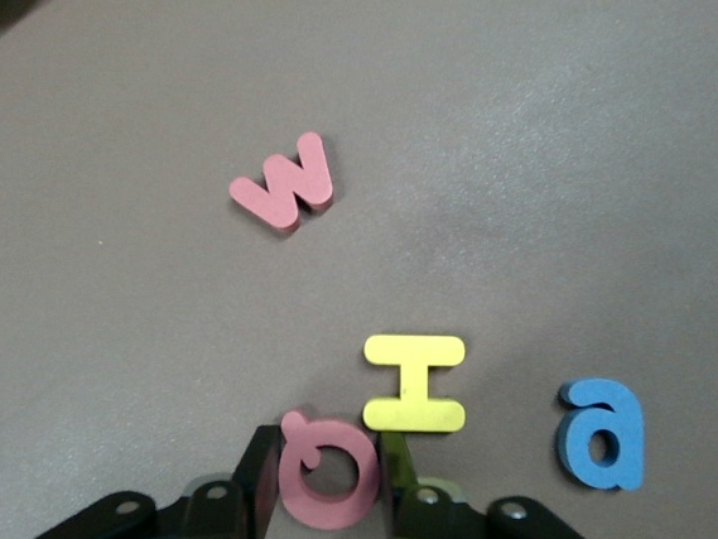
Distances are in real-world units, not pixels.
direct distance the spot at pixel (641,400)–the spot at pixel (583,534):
0.047 m
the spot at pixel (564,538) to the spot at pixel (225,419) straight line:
0.106 m
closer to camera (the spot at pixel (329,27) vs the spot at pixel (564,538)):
The spot at pixel (564,538)
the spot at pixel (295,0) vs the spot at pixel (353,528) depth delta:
0.034 m
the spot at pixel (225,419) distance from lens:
0.160 m
